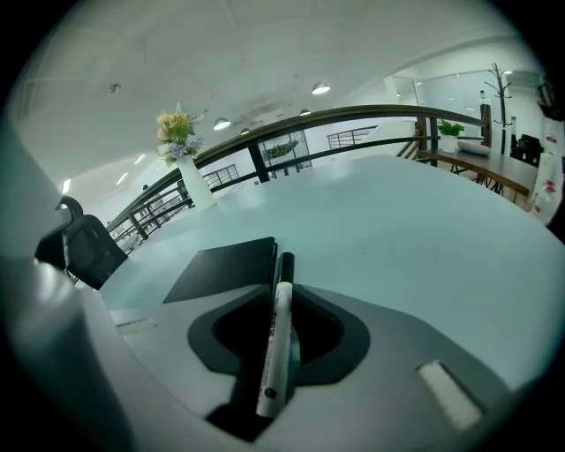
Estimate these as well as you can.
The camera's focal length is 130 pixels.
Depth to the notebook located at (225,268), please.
6.2 inches
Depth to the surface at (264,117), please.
179.9 inches
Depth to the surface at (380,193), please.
9.0 inches
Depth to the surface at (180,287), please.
5.7 inches
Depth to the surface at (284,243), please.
7.6 inches
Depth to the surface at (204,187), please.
20.4 inches
